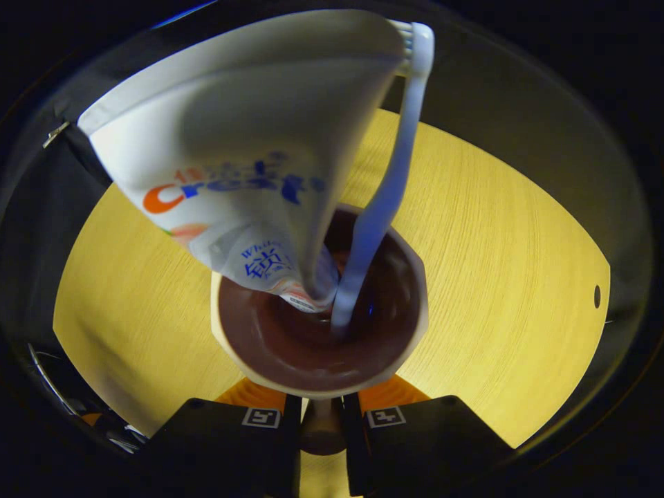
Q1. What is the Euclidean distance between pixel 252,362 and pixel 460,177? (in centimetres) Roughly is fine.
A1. roughly 31 cm

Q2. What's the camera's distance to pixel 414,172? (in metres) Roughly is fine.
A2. 0.24 m from the camera.

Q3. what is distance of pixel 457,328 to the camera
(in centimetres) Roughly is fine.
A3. About 18 cm from the camera.

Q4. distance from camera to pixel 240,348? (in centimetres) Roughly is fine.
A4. Its depth is about 7 cm.

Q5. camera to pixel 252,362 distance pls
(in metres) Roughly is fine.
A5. About 0.07 m from the camera.

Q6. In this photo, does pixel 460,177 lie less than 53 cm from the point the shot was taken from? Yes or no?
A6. Yes.

